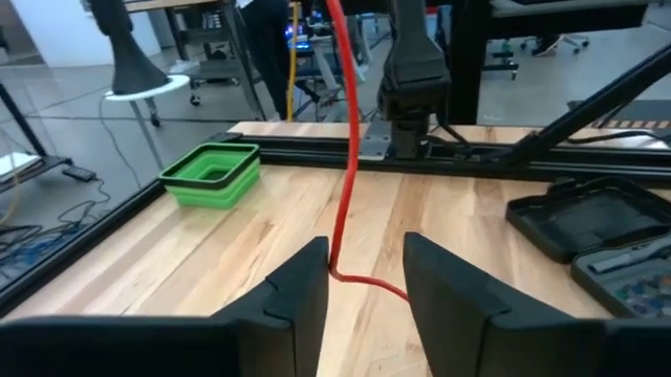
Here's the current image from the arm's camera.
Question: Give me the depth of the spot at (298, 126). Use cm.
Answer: 69.9

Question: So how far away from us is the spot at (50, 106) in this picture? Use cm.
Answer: 356.0

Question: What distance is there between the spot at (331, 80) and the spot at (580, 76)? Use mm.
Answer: 2281

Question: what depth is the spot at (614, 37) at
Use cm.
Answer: 386.9

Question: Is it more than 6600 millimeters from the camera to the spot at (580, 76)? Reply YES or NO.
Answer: NO

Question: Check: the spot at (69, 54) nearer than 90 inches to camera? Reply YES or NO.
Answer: NO

